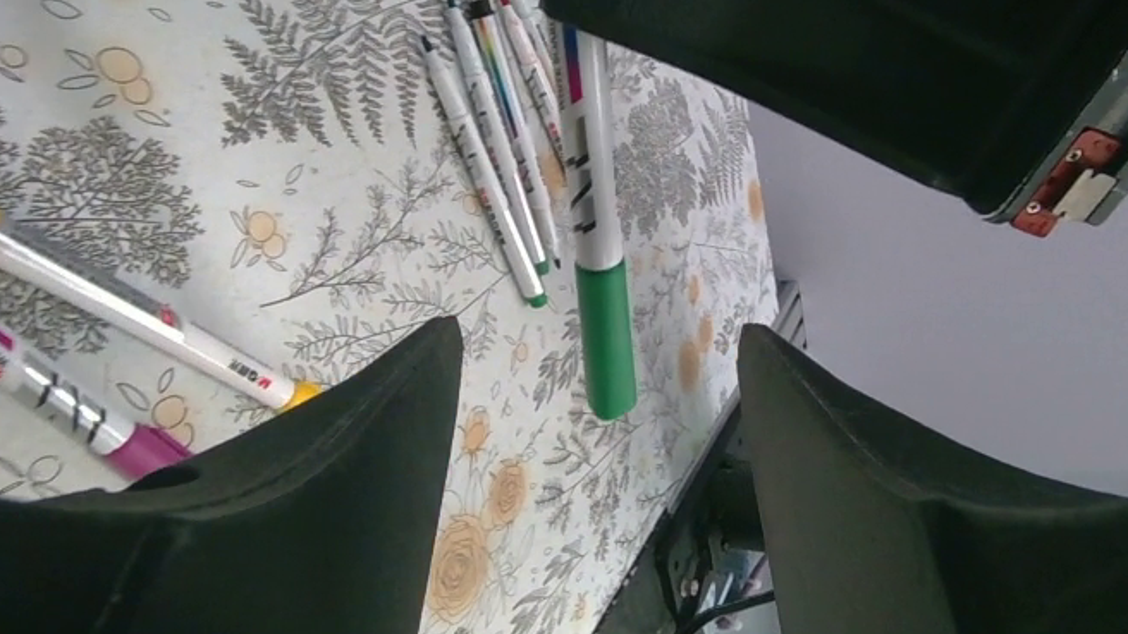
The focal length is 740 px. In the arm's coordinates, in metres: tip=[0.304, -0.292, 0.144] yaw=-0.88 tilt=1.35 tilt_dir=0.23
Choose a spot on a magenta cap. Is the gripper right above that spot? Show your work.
Magenta cap: at (152, 449)
Spot straight below the gripper: (204, 346)
Error right in the picture ≈ -0.010 m
Error up in the picture ≈ -0.028 m
Picture right, in the arm's axes = (cos(yaw), sin(yaw)) = (cos(-0.88), sin(-0.88)) = (0.637, -0.771)
Picture up, in the arm's axes = (-sin(yaw), cos(yaw)) = (0.771, 0.637)
Move = error right · picture right + error up · picture up = -0.010 · (0.637, -0.771) + (-0.028) · (0.771, 0.637) = (-0.028, -0.010) m
Goal = tip + move = (0.304, -0.292) + (-0.028, -0.010) = (0.276, -0.302) m
Distance to move = √((-0.028)² + (-0.010)²) = 0.030 m
Lined up (within 0.02 m)? 0.030 ≥ 0.02, so no
